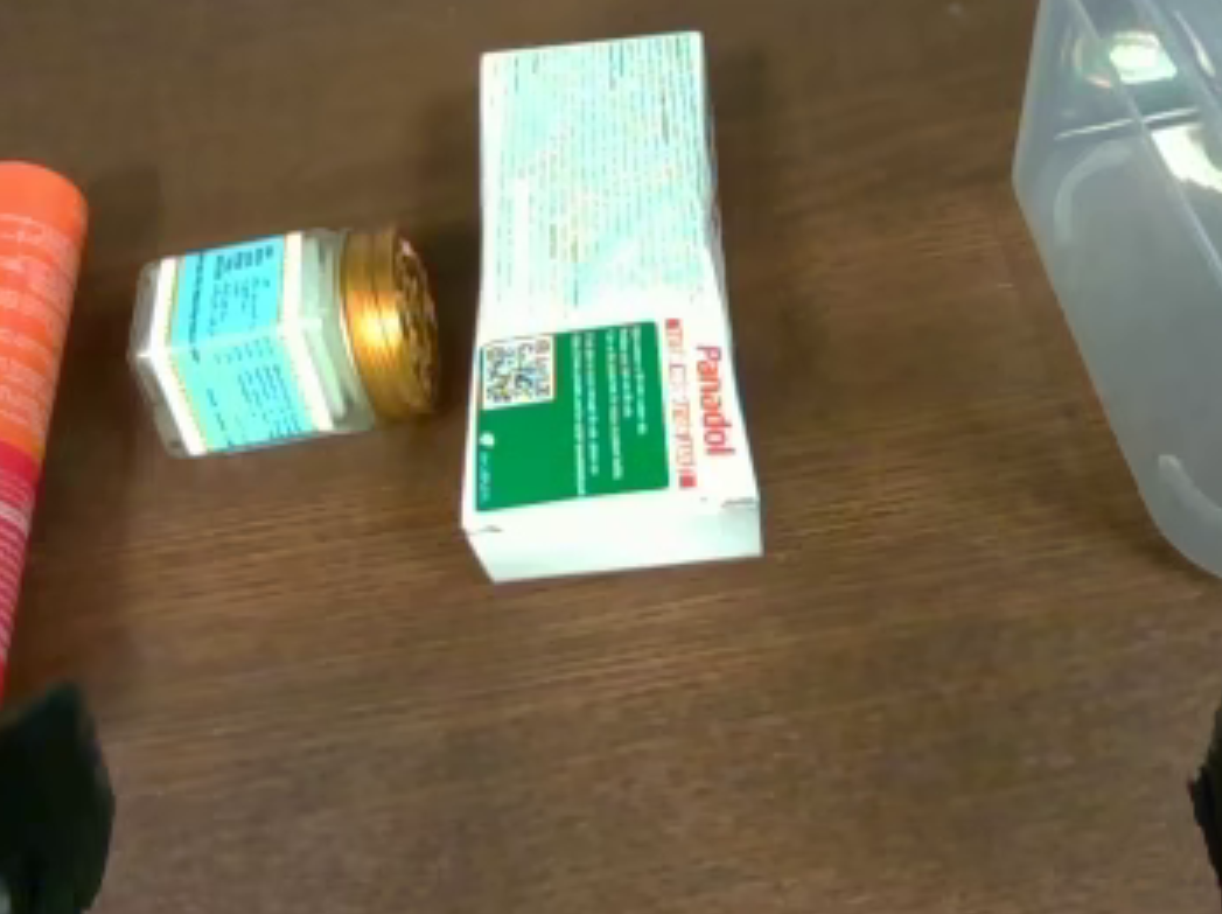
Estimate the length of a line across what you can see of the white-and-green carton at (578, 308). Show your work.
Real size ≈ 4.6 cm
Edges: (481, 318), (722, 294)
Size in the image = √((722 − 481)² + (318 − 294)²) = 242 px
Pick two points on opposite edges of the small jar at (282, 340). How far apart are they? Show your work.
Real size ≈ 4.0 cm
Edges: (266, 240), (299, 441)
Size in the image = √((299 − 266)² + (441 − 240)²) = 204 px
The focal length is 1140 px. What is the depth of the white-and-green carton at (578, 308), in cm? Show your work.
Depth = focal length × real size ÷ size in the image = 1140 × 4.6 ÷ 242 = 21.7 cm
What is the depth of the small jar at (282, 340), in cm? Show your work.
Depth = focal length × real size ÷ size in the image = 1140 × 4.0 ÷ 204 = 22.4 cm
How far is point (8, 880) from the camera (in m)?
0.082
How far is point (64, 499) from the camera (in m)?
0.237
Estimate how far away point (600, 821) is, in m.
0.190
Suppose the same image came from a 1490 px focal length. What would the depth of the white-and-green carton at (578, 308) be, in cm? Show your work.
Depth = focal length × real size ÷ size in the image = 1490 × 4.6 ÷ 242 = 28.3 cm
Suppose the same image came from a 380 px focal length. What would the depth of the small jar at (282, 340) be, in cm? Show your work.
Depth = focal length × real size ÷ size in the image = 380 × 4.0 ÷ 204 = 7.5 cm
